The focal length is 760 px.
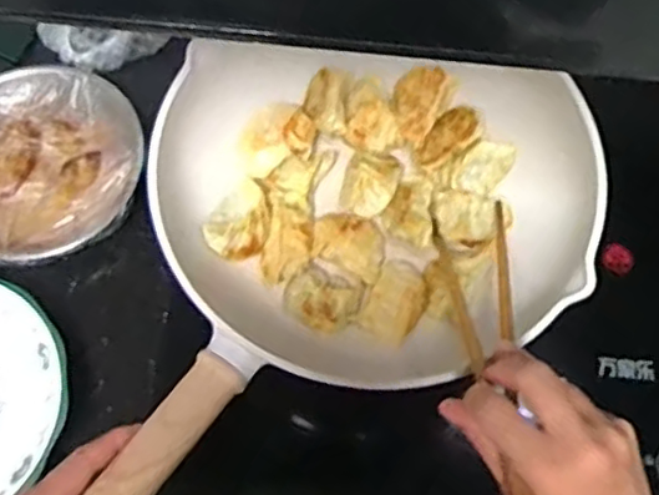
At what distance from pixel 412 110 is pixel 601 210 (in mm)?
177

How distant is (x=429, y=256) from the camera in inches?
22.96

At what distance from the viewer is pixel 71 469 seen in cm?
42.2

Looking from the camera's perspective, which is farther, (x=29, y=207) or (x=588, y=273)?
(x=29, y=207)

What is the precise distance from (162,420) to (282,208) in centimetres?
19.7

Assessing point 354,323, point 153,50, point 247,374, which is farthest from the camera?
point 153,50

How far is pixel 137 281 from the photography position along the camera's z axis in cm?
66.5

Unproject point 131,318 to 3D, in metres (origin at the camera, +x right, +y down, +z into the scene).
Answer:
(-0.167, 0.059, 0.655)

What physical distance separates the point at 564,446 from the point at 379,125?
1.035ft

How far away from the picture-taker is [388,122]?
607mm

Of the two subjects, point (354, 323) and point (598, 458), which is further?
point (354, 323)

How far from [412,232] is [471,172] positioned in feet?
0.24

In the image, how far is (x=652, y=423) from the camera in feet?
2.01

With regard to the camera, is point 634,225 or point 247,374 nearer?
point 247,374

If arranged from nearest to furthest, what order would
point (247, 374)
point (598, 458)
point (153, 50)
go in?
point (598, 458) < point (247, 374) < point (153, 50)

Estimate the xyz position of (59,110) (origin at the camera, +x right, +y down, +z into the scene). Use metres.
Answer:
(-0.247, -0.127, 0.697)

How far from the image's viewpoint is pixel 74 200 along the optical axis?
0.67 m

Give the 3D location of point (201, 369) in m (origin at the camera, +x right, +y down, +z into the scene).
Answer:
(-0.077, 0.073, 0.469)

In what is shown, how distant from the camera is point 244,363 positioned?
0.48 metres

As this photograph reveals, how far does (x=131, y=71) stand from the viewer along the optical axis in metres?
0.73

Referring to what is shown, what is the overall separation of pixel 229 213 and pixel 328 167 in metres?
0.09

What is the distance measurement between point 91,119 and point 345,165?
0.811ft

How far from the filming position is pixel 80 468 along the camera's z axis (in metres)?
0.42
